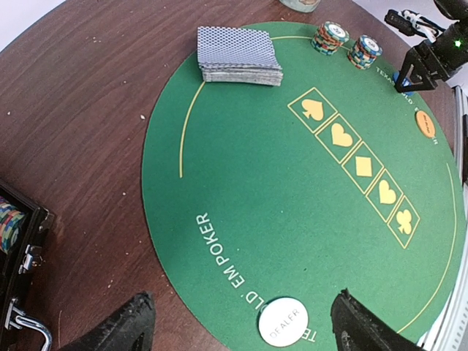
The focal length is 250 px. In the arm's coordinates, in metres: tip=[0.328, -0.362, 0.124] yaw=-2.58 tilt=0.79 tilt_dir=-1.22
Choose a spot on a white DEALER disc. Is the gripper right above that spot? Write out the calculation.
White DEALER disc: at (284, 322)
Going straight down, the gripper lands at: (217, 286)
Offset right in the picture ≈ 0.059 m
Offset up in the picture ≈ -0.035 m
Picture right, in the arm's axes = (cos(yaw), sin(yaw)) = (cos(-2.58), sin(-2.58)) = (-0.846, -0.533)
Picture up, in the arm's axes = (-sin(yaw), cos(yaw)) = (0.533, -0.846)
Move = offset right * picture right + offset up * picture up = 0.059 * (-0.846, -0.533) + (-0.035) * (0.533, -0.846) = (-0.069, -0.002) m
Goal = tip + move = (0.328, -0.362) + (-0.069, -0.002) = (0.259, -0.364) m
Distance to move = sqrt((-0.069)^2 + (-0.002)^2) = 0.069 m
Lined up (within 0.02 m)? 0.069 >= 0.02, so no
